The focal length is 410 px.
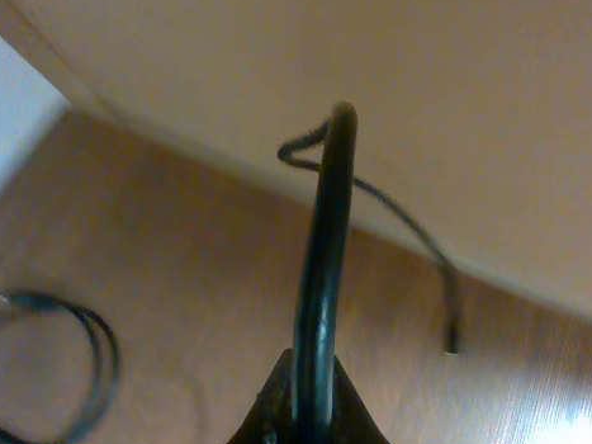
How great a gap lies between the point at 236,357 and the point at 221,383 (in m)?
0.027

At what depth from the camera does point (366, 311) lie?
386mm

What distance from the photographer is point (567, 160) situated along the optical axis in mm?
205

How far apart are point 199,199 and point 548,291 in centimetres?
34.9

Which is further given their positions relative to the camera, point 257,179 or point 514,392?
point 257,179

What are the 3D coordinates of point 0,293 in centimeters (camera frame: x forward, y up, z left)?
(43.6, -7.4, 30.6)

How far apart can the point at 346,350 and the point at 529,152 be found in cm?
23.8

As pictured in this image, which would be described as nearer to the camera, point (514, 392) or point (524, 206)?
point (524, 206)

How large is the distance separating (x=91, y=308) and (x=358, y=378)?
10.64 inches

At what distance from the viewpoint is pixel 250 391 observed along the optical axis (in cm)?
37.5

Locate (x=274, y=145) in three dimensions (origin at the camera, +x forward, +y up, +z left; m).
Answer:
(0.370, 0.069, 0.019)

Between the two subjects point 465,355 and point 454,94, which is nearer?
point 454,94

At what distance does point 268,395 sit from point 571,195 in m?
0.230

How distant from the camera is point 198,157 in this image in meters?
0.461

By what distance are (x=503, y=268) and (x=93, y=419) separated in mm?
397

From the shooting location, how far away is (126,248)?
1.431 feet

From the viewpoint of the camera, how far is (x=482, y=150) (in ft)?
0.759

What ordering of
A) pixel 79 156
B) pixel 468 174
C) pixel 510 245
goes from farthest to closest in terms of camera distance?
pixel 79 156, pixel 510 245, pixel 468 174

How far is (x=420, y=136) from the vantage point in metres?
0.248

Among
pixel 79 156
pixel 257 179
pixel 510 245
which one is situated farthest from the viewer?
pixel 79 156

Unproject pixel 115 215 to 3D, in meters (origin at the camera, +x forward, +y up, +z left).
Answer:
(0.450, 0.008, 0.194)

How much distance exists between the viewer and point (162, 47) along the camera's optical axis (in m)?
0.319

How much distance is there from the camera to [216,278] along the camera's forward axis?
1.357ft
